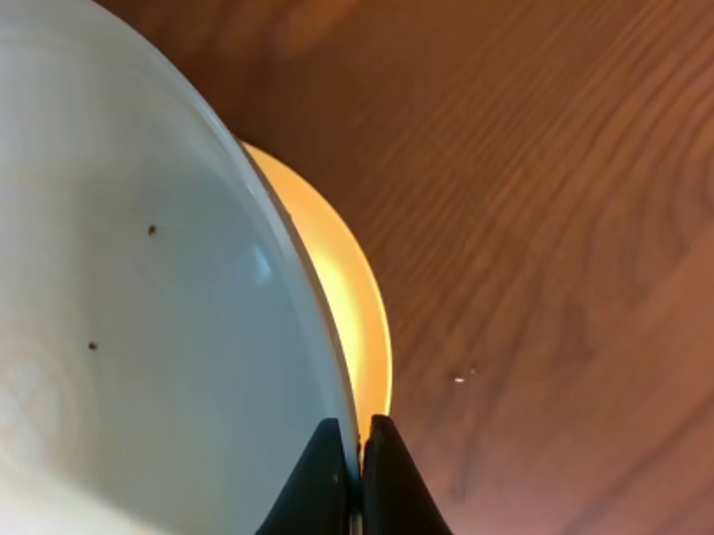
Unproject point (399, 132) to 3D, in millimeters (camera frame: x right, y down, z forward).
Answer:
(18, -59, 245)

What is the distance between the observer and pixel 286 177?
0.219 metres

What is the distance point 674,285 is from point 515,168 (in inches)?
3.31

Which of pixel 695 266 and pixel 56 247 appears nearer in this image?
pixel 56 247

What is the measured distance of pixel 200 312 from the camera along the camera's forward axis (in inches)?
5.15

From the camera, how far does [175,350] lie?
135 mm

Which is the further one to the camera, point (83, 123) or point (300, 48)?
point (300, 48)

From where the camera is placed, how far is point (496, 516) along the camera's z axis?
223mm

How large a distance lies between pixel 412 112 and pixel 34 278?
164 millimetres

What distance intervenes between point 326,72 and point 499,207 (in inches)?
3.75

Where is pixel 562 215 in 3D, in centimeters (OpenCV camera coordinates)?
(8.8, -2.2, 24.4)

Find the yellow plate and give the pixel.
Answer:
(345, 326)

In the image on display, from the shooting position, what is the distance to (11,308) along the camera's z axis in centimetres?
15.0

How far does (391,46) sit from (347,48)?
2.0cm

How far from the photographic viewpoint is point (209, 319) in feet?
0.428

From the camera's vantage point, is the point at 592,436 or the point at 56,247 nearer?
the point at 56,247

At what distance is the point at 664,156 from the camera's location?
0.252 meters

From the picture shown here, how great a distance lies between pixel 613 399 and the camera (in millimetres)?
233
